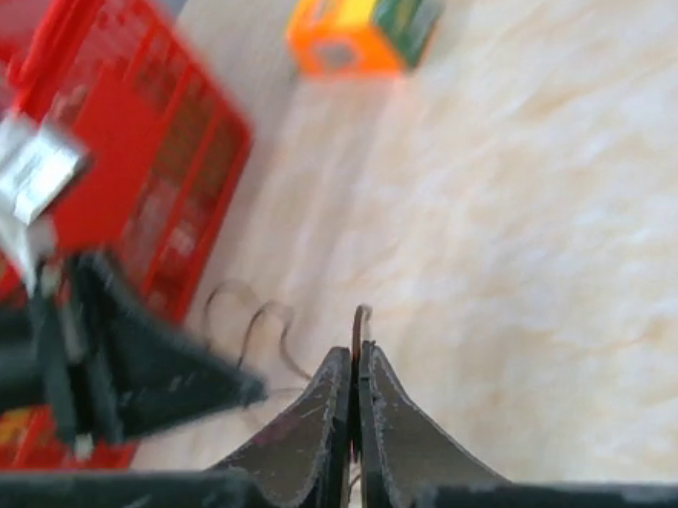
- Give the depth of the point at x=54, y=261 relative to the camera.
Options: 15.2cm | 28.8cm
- 28.8cm
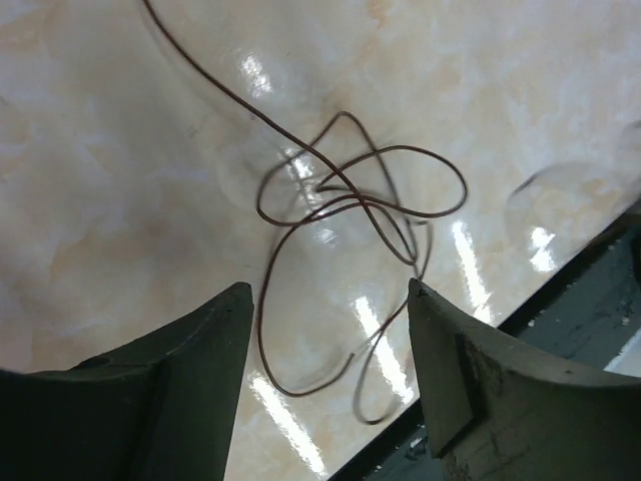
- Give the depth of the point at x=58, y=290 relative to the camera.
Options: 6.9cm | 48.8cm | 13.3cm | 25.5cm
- 13.3cm
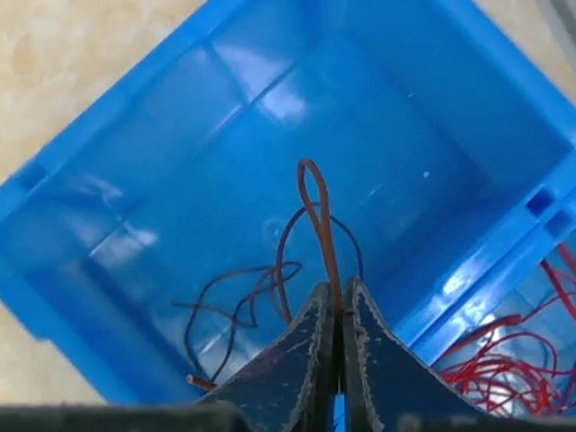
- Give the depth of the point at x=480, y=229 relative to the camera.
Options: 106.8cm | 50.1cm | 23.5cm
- 23.5cm
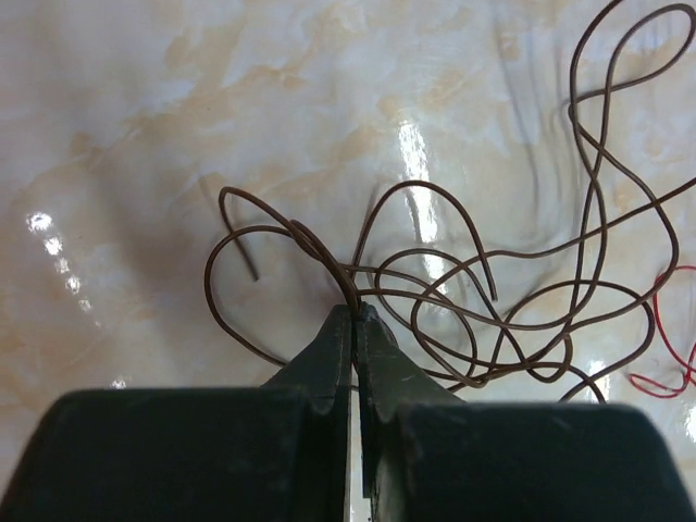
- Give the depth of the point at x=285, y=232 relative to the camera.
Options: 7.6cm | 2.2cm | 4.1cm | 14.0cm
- 14.0cm
